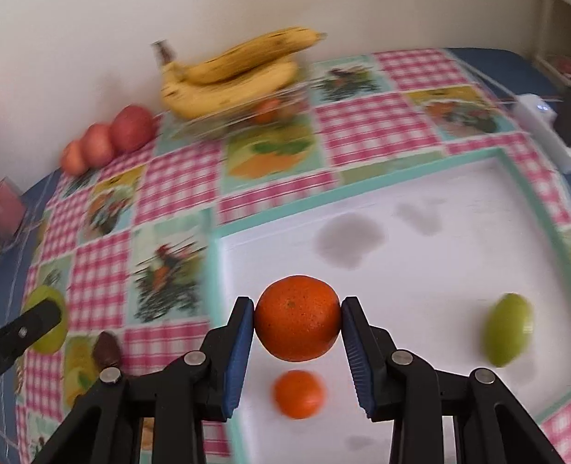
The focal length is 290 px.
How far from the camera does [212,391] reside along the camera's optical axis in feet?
0.21

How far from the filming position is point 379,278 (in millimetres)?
217

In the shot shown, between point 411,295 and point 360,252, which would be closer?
point 411,295

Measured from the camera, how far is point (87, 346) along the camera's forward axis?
0.26 metres

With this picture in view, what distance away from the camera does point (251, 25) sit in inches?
13.80

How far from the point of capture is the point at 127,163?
406 mm

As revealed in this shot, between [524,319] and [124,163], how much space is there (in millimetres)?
541

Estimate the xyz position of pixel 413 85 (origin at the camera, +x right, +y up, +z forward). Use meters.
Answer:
(0.178, 0.207, 0.332)

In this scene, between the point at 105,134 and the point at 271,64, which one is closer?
the point at 271,64

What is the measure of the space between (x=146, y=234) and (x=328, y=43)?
0.39 metres

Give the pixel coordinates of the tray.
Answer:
[541, 210]

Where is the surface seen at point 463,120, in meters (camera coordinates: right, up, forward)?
(0.208, 0.132, 0.269)

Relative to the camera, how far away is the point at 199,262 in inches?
10.73

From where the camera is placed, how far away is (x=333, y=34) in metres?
0.37

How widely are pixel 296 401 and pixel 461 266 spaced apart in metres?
0.16

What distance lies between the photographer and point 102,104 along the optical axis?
41.8 cm

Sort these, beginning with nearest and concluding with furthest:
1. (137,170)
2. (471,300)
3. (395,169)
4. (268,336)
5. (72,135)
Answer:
(268,336) < (471,300) < (395,169) < (137,170) < (72,135)

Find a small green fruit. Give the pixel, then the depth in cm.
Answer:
(506, 335), 13.9 cm

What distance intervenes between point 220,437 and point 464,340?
0.21 meters
